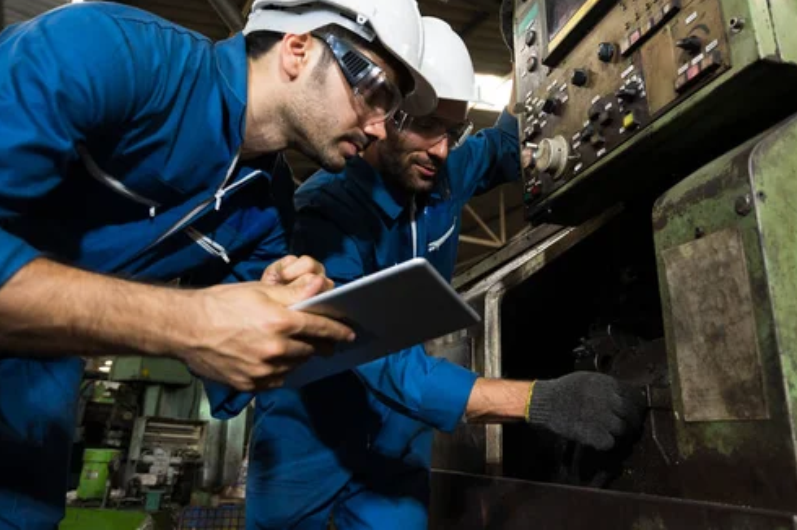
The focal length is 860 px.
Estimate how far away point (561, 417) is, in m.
1.170
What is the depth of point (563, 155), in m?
1.308
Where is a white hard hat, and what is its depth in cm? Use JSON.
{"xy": [350, 12], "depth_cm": 121.1}
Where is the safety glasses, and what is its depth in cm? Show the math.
Location: (365, 78)
Edges: (327, 34), (394, 112)
Size in pixels = √((394 - 327)² + (112 - 34)²) = 103 px
Physical size ≈ 14.3 cm
Depth = focal length · physical size / size in pixels = 860 · 14.3 / 103 = 119.4 cm
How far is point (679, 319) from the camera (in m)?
0.997
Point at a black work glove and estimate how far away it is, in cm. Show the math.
Location: (587, 408)
Edges: (529, 404), (643, 413)
Size in pixels = √((643 - 529)² + (413 - 404)²) = 114 px
Physical size ≈ 15.4 cm
Depth = focal length · physical size / size in pixels = 860 · 15.4 / 114 = 116.2 cm
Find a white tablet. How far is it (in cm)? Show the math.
Location: (386, 316)
Edges: (285, 381), (454, 290)
Size in pixels = √((454 - 285)² + (381 - 290)²) = 192 px
Physical size ≈ 19.6 cm
Depth = focal length · physical size / size in pixels = 860 · 19.6 / 192 = 87.8 cm
